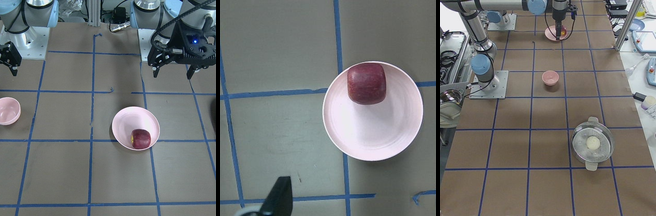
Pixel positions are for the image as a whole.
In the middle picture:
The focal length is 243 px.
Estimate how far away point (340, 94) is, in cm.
48.3
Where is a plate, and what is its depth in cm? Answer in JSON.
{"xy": [373, 140], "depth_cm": 50.5}
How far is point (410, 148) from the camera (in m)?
0.515
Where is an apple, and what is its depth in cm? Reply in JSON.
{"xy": [366, 83], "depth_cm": 40.8}
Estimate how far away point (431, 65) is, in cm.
48.0
